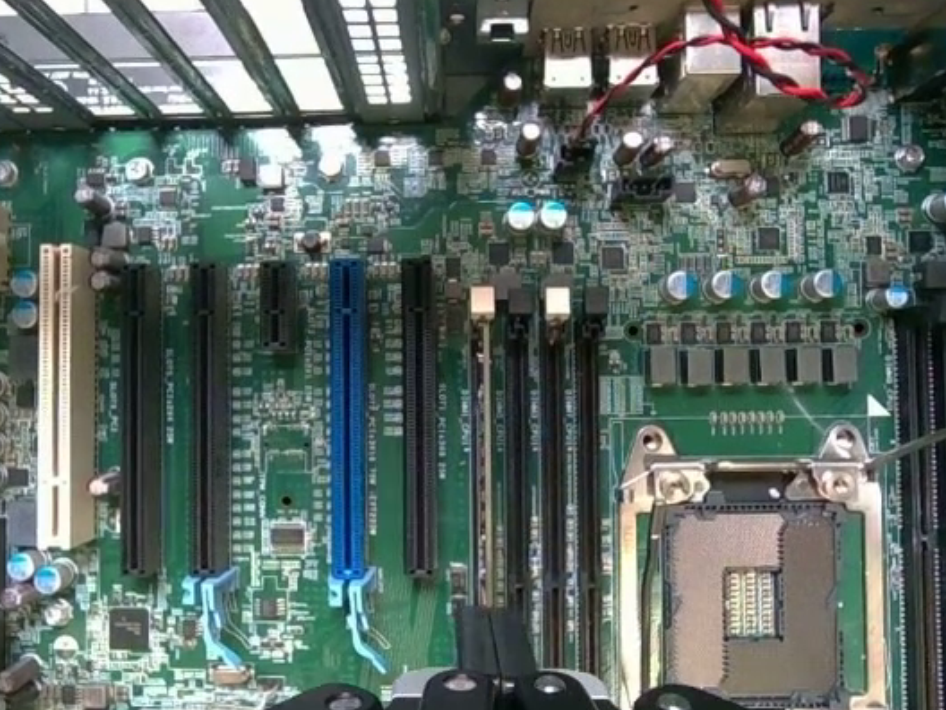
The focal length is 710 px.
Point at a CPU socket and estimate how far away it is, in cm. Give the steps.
Pixel: (753, 581)
Opposite edges: (618, 590), (884, 587)
Apparent size = √((884 - 618)² + (590 - 587)²) = 266 px
Actual size ≈ 7.7 cm
Distance = focal length × actual size / apparent size = 710 × 7.7 / 266 = 20.6 cm
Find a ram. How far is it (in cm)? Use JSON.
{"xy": [484, 447], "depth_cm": 20.3}
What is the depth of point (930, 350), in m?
0.203
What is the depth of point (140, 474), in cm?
20.3
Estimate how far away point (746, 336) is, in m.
0.206
